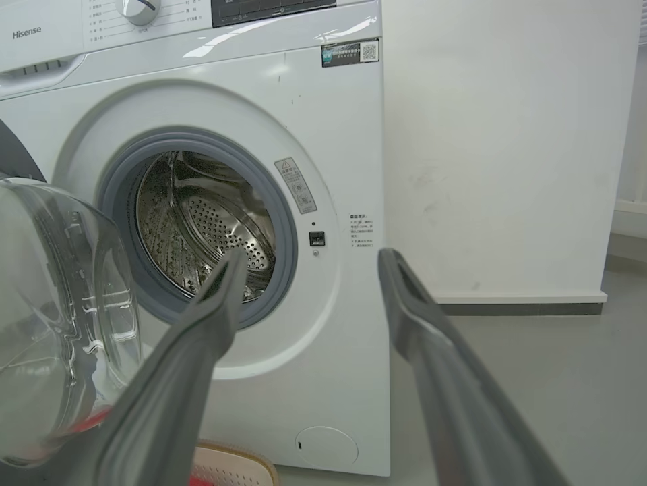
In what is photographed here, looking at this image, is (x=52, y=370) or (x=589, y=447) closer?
(x=52, y=370)

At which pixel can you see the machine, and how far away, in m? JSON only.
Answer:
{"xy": [309, 121], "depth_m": 0.409}

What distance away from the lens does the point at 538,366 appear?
0.865 m

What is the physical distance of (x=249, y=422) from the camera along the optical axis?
601mm

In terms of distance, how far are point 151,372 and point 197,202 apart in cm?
87.8

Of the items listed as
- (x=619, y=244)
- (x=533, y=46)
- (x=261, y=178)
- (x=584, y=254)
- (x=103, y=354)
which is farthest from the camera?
(x=619, y=244)

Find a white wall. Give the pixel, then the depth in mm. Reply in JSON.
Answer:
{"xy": [505, 148], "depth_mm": 923}

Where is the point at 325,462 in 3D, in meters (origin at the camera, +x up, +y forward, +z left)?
(-0.405, 0.613, -0.002)

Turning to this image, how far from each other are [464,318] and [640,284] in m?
0.671

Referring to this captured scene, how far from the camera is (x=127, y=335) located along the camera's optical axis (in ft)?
1.336

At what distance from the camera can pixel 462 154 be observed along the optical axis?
94.4cm

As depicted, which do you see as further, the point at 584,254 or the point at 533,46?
the point at 584,254

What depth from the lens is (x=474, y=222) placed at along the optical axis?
1004mm

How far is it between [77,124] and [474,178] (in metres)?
0.931

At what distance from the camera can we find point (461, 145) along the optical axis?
0.937 metres

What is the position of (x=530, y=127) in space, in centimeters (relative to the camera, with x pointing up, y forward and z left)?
(30.6, 89.5, -54.4)

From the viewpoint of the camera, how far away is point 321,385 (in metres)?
0.545

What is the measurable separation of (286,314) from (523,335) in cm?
79.9

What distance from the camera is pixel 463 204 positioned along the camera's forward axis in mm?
991
